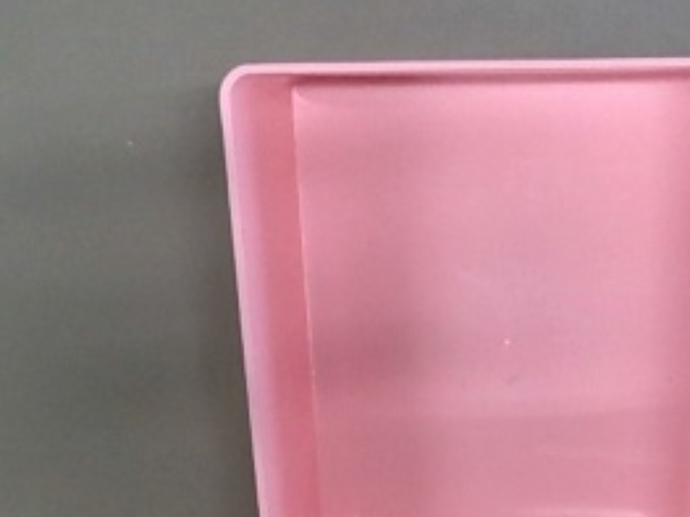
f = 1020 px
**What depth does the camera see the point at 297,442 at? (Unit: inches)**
I'd estimate 22.0 in.

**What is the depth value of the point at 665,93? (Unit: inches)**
Roughly 20.3 in.

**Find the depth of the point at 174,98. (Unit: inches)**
21.8 in or so.

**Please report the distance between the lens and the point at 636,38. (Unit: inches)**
The camera is 20.1 in from the point at 636,38.

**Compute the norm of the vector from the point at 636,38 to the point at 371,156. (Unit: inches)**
Estimated: 5.9 in.

